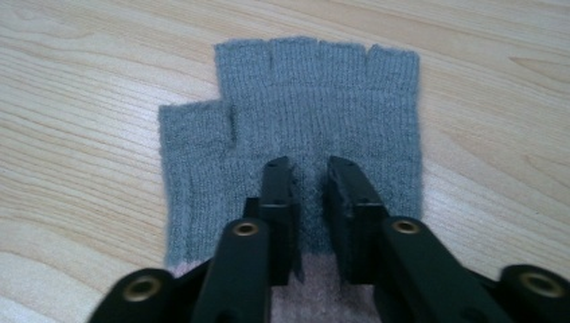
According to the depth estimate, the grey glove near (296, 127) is 113 mm from the camera.
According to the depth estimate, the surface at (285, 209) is 72 mm from the camera.
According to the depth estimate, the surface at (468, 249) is 111 mm from the camera.
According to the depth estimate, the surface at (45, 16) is 165 mm from the camera.
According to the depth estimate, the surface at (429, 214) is 117 mm from the camera.
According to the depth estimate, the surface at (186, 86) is 144 mm from the camera.
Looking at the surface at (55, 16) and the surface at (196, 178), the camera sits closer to the surface at (196, 178).
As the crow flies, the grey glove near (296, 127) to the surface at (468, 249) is 81 mm.
